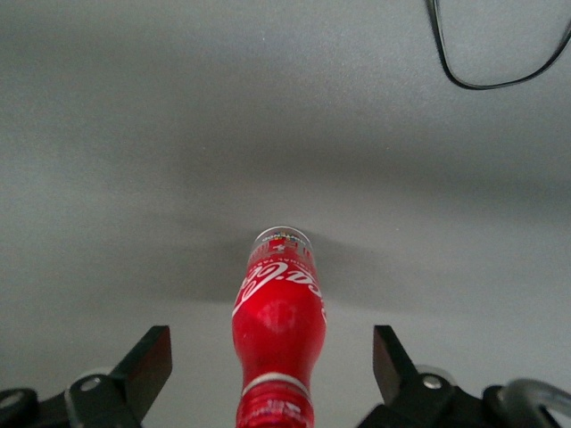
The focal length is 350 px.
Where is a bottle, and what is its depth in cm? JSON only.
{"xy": [278, 314], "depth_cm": 15.7}
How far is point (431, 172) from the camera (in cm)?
27.6
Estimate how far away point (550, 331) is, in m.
0.309
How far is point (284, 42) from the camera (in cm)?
25.3
